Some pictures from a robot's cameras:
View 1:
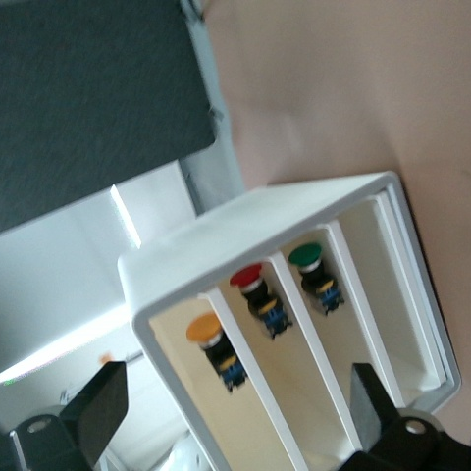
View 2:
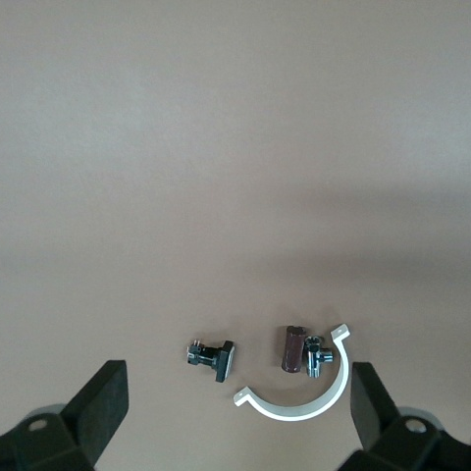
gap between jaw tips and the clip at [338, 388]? 443mm
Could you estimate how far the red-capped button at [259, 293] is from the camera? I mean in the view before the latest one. 404mm
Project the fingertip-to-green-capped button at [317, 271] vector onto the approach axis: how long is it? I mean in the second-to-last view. 252mm
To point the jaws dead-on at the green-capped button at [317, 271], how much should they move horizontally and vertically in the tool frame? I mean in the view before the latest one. Right by 69mm, then up by 6mm
